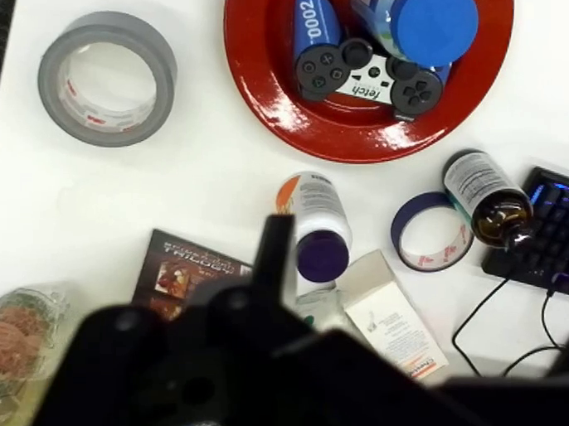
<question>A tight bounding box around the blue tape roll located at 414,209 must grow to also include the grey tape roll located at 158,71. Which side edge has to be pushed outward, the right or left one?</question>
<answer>left</answer>
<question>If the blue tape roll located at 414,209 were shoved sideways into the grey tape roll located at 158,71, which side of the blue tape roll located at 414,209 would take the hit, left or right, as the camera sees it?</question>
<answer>left</answer>
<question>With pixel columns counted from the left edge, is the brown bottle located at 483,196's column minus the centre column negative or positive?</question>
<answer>positive</answer>
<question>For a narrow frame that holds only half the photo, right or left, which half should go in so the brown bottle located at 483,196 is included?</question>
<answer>right</answer>
